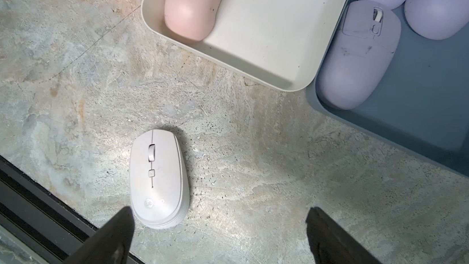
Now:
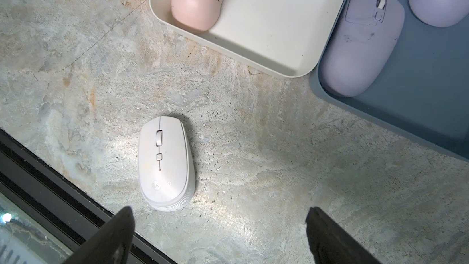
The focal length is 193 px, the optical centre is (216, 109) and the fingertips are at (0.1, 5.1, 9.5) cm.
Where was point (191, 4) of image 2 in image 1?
[185, 13]
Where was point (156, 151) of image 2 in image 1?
[148, 167]
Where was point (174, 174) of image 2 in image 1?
[167, 191]
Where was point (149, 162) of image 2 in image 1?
[142, 178]
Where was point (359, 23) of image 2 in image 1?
[357, 36]
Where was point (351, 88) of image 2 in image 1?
[348, 101]
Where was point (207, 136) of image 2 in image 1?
[202, 149]
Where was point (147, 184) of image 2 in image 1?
[139, 201]
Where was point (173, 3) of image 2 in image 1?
[166, 12]
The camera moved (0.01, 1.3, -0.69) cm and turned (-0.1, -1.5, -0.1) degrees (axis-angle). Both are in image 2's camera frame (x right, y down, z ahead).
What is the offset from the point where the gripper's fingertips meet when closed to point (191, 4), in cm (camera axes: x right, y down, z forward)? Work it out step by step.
In image 1: (185, 13)
Lens distortion: small
Corrected for the turn = (185, 13) rotated by (0.1, 1.5, 0.1) degrees = (190, 13)
Shift in y = 13 - 4 = 9 px, too small to triangulate
Estimated depth ~ 21.6 cm
Right of the camera ~ -2.9 cm
Down from the camera ~ -11.0 cm
Offset = (right, down, depth) - fingertips = (-2.9, -11.0, 21.6) - (0.1, 5.1, 9.5) = (-3.0, -16.1, 12.1) cm
Between the fingers? no
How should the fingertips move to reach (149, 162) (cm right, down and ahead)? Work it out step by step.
In image 1: (142, 178)
Lens distortion: small, but non-square pixels can throw off triangulation
Estimated depth ~ 20.7 cm
Right of the camera ~ -7.2 cm
Down from the camera ~ 5.3 cm
Offset = (right, down, depth) - fingertips = (-7.2, 5.3, 20.7) - (0.1, 5.1, 9.5) = (-7.3, 0.2, 11.2) cm
Between the fingers? no
